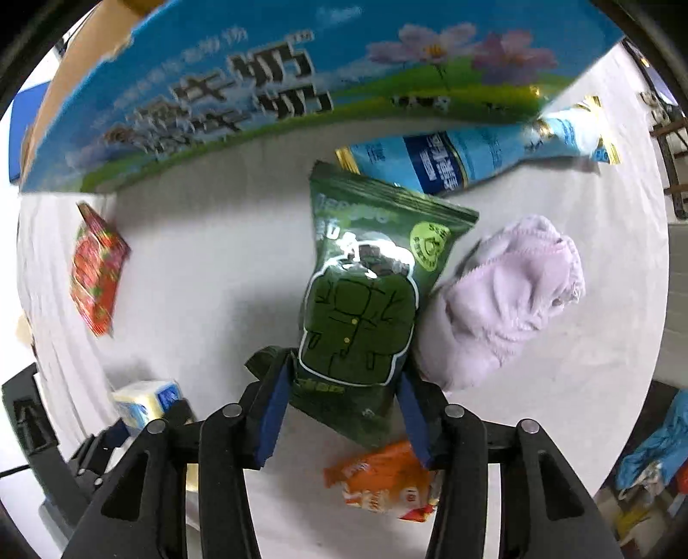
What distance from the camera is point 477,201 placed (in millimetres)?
144

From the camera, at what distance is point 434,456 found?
0.064m

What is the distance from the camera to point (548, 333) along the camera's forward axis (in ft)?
0.477

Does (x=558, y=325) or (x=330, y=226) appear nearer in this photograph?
(x=330, y=226)

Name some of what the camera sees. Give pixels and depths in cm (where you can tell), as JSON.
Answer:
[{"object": "dark green snack bag", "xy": [366, 310], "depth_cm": 10.6}, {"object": "blue-green milk carton box", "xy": [241, 95], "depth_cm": 11.3}, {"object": "blue tube-shaped packet", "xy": [473, 159], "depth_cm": 12.6}, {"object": "lilac fluffy cloth", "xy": [503, 301]}, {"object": "orange snack bag", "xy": [383, 482]}]

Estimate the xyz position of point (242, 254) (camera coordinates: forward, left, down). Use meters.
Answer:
(0.178, 0.072, -0.026)

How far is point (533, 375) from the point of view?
5.98 inches

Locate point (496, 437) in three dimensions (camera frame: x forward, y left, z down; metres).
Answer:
(0.067, -0.051, 0.048)

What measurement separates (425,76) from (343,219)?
95 millimetres

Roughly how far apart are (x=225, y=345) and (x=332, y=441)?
4.39 inches

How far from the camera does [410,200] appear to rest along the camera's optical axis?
4.12 inches

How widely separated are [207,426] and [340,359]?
0.199ft

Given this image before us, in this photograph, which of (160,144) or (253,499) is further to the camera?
(253,499)

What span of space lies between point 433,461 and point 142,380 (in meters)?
0.272

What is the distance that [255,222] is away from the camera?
0.569 feet

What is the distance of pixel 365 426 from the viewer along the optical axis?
0.116m

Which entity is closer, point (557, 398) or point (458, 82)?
point (458, 82)

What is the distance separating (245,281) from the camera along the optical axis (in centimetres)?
18.0
